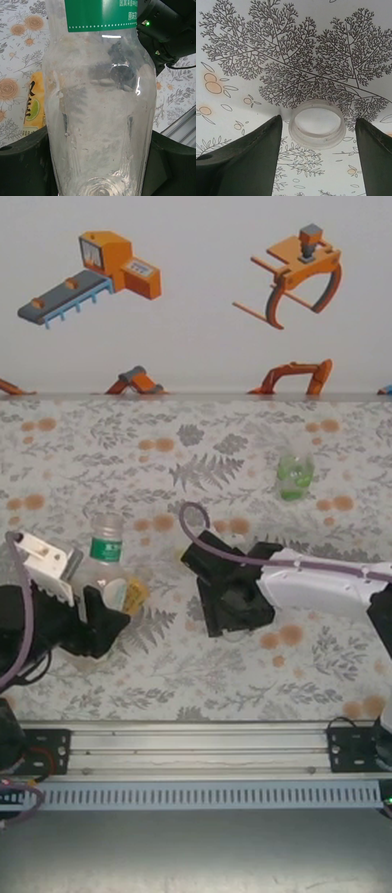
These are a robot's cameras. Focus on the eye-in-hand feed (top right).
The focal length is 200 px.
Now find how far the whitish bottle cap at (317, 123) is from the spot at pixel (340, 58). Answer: 0.056m or so.
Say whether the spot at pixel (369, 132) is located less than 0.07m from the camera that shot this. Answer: No
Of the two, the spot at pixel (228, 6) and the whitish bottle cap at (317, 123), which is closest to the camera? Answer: The spot at pixel (228, 6) is nearer.
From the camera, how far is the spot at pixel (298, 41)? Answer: Its depth is about 0.120m.
